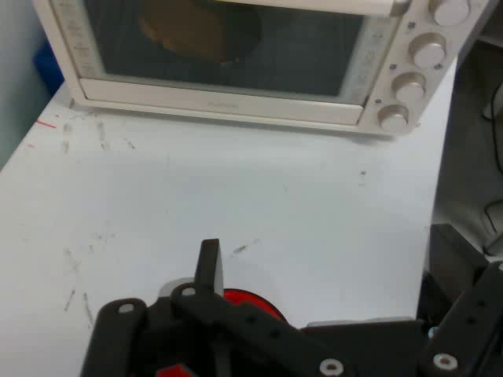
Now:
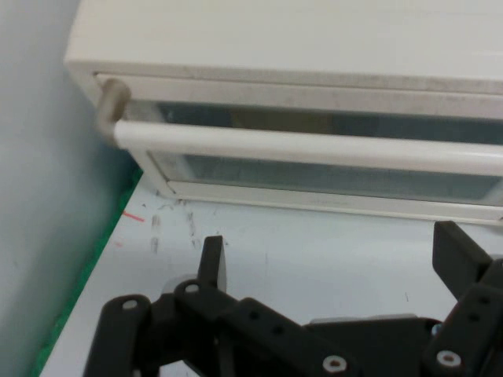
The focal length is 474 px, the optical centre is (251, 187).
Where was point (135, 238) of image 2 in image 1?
[47, 141]
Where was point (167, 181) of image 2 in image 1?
[79, 78]
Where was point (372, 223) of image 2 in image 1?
[260, 133]
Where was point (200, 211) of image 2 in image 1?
[110, 122]
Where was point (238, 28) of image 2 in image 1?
out of view
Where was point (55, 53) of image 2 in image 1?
out of view
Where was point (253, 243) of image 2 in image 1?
[157, 147]
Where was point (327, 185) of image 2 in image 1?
[219, 84]
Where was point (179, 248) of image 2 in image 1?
[88, 149]
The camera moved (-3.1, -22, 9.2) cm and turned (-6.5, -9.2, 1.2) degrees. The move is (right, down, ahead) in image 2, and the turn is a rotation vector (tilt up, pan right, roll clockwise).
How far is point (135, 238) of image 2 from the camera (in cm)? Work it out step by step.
Same point in image 1: (47, 141)
Lens distortion: small
Without the rotation = (47, 141) rotated by (6.5, 9.2, -1.2) degrees = (128, 93)
Disparity in y = 93 − 238 = -145 px
Pixels from centre = 93 − 187 = -94 px
Depth = (focal length × move down − pixels from centre × move ahead) / disparity = (474 × (-22) − (-94) × 9.2) / (-145) = (-10428 − (-864.8)) / (-145) = -9563.2 / (-145) = 66.0 cm
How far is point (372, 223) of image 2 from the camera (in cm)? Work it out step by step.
Same point in image 1: (260, 133)
Lens distortion: small
Without the rotation = (260, 133) rotated by (6.5, 9.2, -1.2) degrees = (336, 75)
Disparity in y = 75 − 223 = -148 px
Pixels from centre = 75 − 187 = -112 px
Depth = (focal length × move down − pixels from centre × move ahead) / disparity = (474 × (-22) − (-112) × 9.2) / (-148) = (-10428 − (-1030.4)) / (-148) = -9397.6 / (-148) = 63.5 cm
